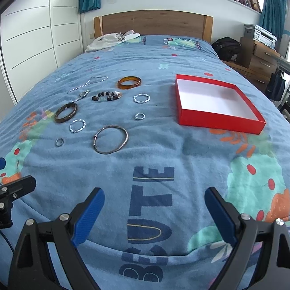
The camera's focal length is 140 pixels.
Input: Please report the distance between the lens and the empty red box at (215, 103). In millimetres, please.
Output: Roughly 326 mm.
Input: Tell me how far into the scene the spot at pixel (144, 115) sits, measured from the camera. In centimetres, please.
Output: The spot at pixel (144, 115) sits about 28.4 cm away.
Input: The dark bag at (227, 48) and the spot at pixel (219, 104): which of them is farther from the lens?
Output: The dark bag at (227, 48), I'd say.
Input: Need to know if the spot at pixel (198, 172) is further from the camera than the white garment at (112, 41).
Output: nope
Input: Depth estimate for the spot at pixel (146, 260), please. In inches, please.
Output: Approximately 5.2 in.
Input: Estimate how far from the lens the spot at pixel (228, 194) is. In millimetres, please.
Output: Depth: 165 mm.
